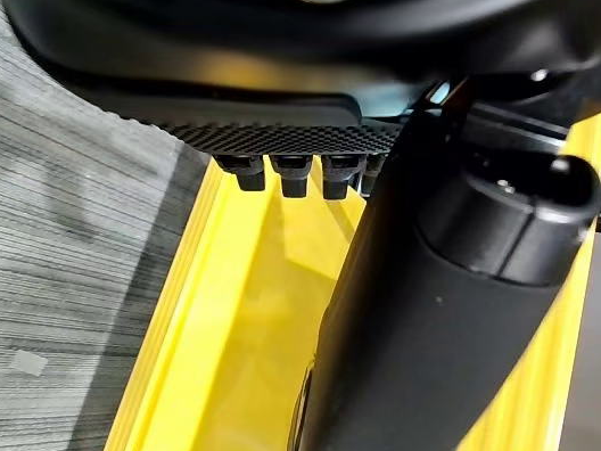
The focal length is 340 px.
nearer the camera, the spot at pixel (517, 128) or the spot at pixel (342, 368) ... spot at pixel (517, 128)
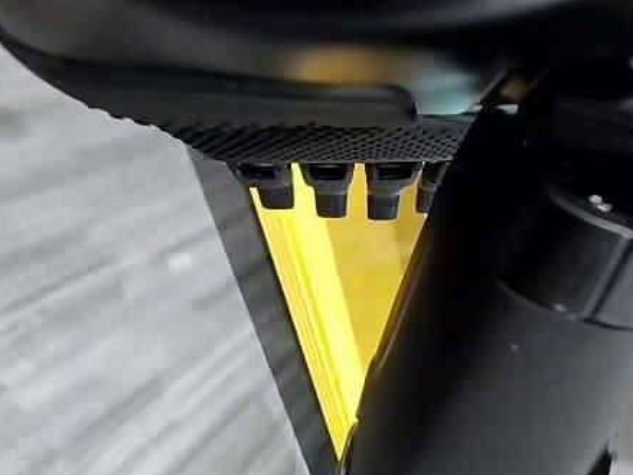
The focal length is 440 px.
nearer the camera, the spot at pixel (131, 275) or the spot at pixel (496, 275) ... spot at pixel (496, 275)
